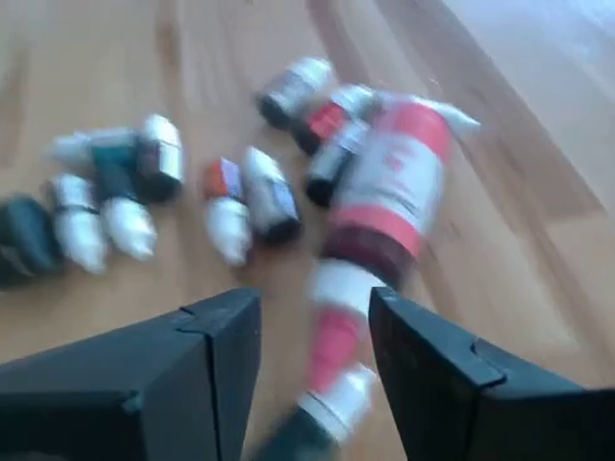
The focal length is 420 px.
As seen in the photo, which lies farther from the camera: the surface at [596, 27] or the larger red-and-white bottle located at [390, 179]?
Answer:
the surface at [596, 27]
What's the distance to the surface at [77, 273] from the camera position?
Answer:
17.9 centimetres
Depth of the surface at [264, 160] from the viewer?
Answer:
18.9 centimetres
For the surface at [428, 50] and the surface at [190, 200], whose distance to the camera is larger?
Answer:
the surface at [428, 50]
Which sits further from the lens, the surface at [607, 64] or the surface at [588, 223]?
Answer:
the surface at [607, 64]
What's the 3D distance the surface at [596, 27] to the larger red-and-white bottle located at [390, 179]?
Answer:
20.3 centimetres
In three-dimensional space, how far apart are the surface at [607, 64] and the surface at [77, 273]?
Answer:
29.9 centimetres
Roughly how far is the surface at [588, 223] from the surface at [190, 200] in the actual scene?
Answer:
17.9 centimetres
